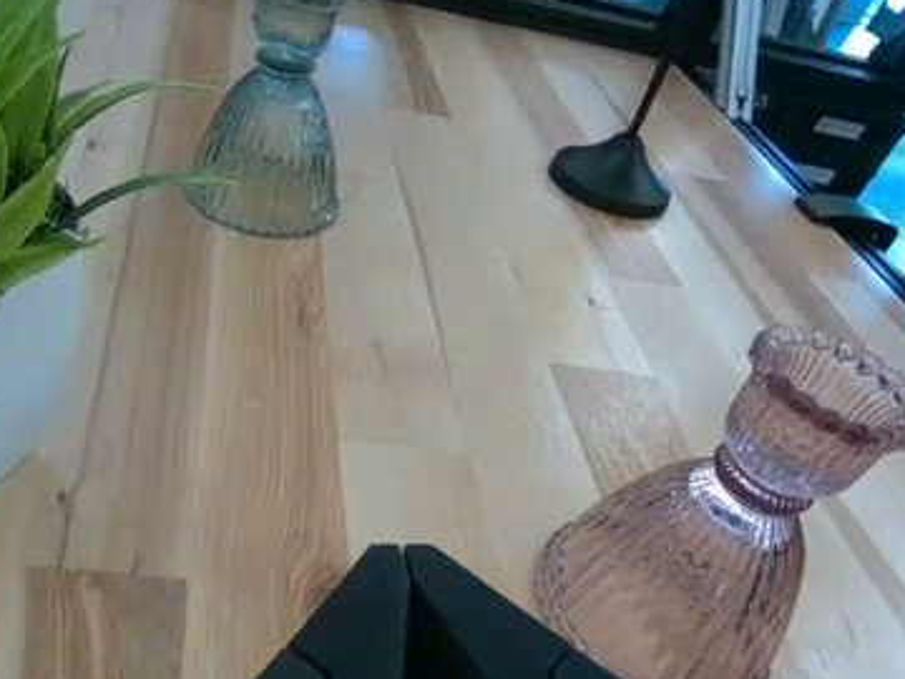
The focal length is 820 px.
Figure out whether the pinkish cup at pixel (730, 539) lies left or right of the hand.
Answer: right
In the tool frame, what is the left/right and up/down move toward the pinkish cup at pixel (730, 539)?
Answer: right: 8.9 centimeters and down: 3.6 centimeters
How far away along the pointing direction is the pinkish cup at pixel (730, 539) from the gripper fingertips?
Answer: 8.6 centimeters
